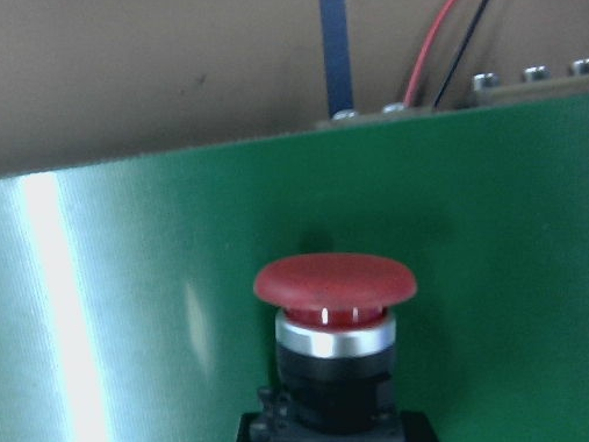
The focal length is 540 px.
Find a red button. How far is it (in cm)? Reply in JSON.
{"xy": [338, 291], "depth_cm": 13.7}
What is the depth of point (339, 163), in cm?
15.7
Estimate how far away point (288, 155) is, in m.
0.157
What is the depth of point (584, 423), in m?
0.168
